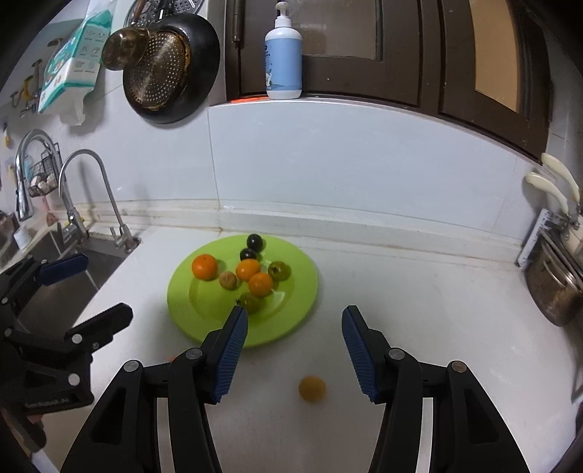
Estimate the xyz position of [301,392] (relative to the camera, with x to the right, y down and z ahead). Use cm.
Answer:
(0.6, 14.0, 18.9)

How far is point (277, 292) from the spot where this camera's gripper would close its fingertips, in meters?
0.181

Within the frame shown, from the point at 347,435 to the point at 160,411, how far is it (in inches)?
7.76

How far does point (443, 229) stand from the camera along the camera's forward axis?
1.186ft

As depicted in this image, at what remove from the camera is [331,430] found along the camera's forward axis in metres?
0.164

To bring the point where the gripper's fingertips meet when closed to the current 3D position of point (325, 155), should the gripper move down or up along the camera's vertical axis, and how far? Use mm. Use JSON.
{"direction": "up", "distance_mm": 187}

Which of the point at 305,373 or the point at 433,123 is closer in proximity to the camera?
the point at 305,373

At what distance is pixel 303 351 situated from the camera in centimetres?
24.0

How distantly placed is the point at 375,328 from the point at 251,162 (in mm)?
323

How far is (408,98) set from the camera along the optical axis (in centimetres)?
29.3

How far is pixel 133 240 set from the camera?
0.418 meters

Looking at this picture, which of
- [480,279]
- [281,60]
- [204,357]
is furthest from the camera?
[480,279]

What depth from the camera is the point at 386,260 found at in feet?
1.208

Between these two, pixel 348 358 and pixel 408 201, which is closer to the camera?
pixel 348 358

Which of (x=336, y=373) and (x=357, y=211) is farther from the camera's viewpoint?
(x=357, y=211)

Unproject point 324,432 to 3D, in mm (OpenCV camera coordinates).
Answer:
(29, 177, 162)

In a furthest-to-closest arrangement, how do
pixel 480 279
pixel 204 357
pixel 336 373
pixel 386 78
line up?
1. pixel 480 279
2. pixel 386 78
3. pixel 336 373
4. pixel 204 357

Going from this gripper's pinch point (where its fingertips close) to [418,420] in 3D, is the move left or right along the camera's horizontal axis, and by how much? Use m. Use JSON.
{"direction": "right", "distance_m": 0.034}

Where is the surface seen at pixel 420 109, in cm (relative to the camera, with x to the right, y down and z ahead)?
(22.7, -25.5, 30.0)

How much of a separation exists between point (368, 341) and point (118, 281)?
42.2 centimetres

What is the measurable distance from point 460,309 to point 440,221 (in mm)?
173

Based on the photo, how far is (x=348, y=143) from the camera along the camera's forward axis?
1.028 feet

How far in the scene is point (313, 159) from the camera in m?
0.341

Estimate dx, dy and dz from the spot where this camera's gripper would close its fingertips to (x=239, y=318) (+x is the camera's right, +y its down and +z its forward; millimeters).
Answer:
(-28, -3, -26)

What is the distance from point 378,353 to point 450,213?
15.35 inches

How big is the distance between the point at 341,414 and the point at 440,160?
0.387 m

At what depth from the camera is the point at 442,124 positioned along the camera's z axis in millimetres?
256
